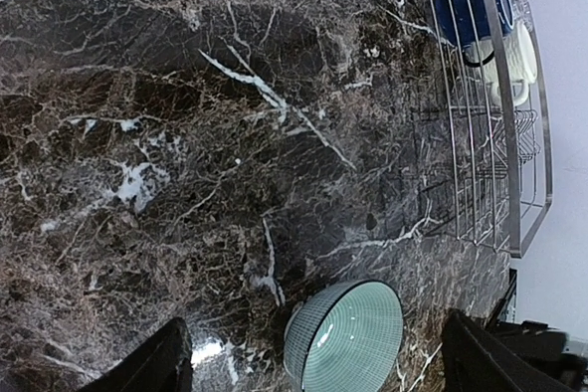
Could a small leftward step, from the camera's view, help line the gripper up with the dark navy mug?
No
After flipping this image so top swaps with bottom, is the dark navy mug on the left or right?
Right
